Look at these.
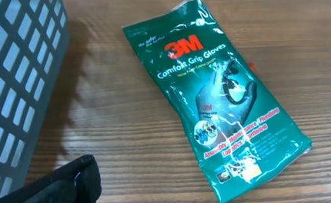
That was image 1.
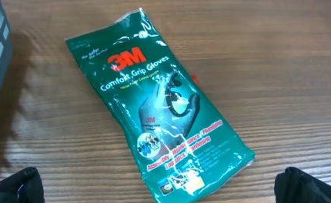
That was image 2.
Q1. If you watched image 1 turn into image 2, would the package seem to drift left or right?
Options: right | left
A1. left

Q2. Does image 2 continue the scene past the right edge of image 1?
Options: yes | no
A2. yes

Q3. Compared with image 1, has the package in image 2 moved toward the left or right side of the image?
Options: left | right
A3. left

